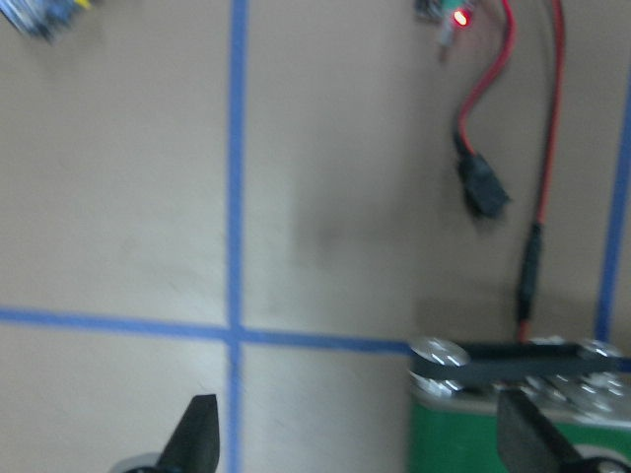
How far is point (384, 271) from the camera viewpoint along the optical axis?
0.294 meters

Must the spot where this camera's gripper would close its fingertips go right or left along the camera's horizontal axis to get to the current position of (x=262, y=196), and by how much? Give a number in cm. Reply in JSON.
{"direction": "left", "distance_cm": 4.8}

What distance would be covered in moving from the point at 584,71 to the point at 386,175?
13.3cm

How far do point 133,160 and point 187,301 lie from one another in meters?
0.097

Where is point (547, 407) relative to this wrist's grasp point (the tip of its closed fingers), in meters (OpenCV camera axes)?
(0.104, 0.028, 0.070)

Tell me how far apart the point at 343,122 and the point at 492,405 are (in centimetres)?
18.0

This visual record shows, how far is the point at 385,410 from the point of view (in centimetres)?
30.5

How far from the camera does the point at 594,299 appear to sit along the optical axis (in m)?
0.293

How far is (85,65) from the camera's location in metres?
0.282

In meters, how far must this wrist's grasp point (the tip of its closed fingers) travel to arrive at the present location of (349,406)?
0.156

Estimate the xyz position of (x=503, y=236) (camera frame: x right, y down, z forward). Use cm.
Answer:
(11.7, -0.1, 29.0)

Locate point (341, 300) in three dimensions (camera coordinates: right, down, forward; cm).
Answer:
(1.5, 4.0, 29.8)

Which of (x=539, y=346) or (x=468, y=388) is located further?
(x=539, y=346)

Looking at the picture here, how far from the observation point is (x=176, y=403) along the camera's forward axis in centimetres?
31.1

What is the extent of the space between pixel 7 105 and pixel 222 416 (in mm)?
244

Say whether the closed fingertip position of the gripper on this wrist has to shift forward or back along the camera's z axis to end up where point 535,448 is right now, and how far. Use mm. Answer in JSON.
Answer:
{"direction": "back", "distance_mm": 42}

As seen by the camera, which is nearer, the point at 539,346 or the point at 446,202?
the point at 539,346

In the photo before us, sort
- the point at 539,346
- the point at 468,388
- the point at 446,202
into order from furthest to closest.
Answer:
the point at 446,202
the point at 539,346
the point at 468,388

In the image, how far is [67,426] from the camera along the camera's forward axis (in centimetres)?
31.6

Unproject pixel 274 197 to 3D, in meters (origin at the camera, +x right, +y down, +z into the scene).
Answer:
(-0.028, -0.026, 0.290)

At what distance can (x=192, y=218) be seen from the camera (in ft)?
0.962

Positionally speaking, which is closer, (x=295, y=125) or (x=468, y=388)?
(x=468, y=388)

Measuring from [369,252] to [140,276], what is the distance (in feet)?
0.492

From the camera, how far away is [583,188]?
11.21 inches

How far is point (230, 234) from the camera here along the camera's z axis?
294 millimetres

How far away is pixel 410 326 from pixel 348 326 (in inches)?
1.59

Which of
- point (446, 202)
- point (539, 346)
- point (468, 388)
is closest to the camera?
point (468, 388)
